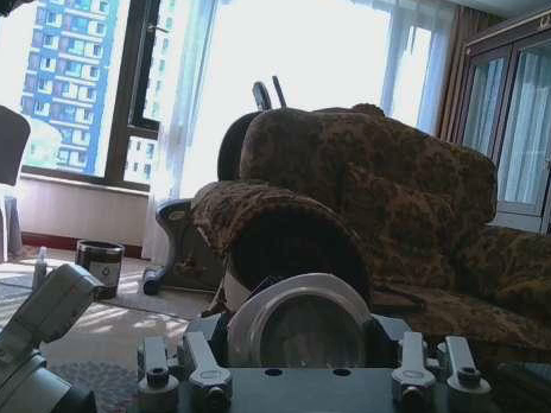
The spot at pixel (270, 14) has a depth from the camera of 332 centimetres.
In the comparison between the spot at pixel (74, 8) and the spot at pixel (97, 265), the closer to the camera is the spot at pixel (97, 265).
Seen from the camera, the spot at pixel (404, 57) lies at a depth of 353 centimetres.
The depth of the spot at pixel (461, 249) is 155 centimetres.
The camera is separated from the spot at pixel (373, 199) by 142 centimetres.
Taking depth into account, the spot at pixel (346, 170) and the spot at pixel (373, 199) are 13 centimetres apart.
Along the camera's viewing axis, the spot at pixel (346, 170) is 148 centimetres out.
